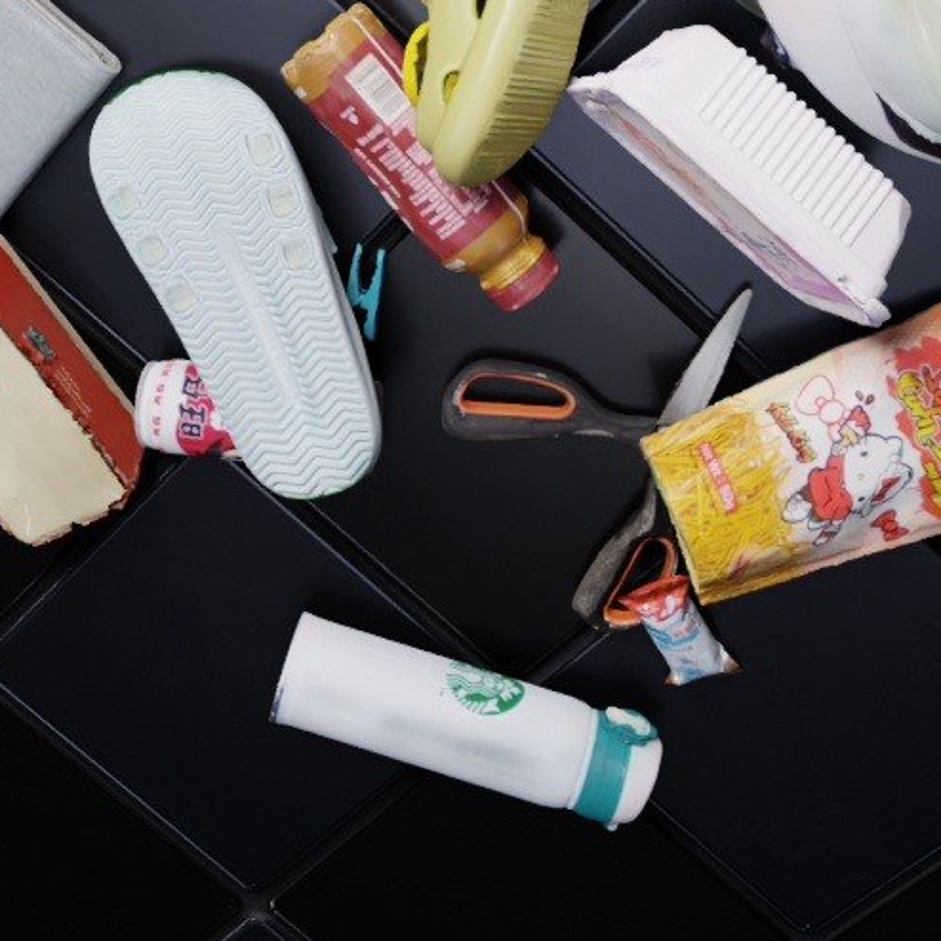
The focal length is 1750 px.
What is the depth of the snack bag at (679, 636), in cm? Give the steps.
Opposite edges: (649, 583), (705, 677)
Real span parallel to the image plane ≈ 6.2 cm
Span in pixels = √((705 - 649)² + (677 - 583)²) = 109 px
Distance from the camera = focal length × real span / span in pixels = 1750 × 6.2 / 109 = 99.5 cm
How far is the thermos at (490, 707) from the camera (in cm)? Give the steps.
Opposite edges: (282, 663), (655, 781)
Real span parallel to the image plane ≈ 23.0 cm
Span in pixels = √((655 - 282)² + (781 - 663)²) = 391 px
Distance from the camera = focal length × real span / span in pixels = 1750 × 23.0 / 391 = 102.9 cm
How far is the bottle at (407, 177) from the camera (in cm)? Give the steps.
Opposite edges: (318, 34), (535, 298)
Real span parallel to the image plane ≈ 17.7 cm
Span in pixels = √((535 - 318)² + (298 - 34)²) = 342 px
Distance from the camera = focal length × real span / span in pixels = 1750 × 17.7 / 342 = 90.6 cm
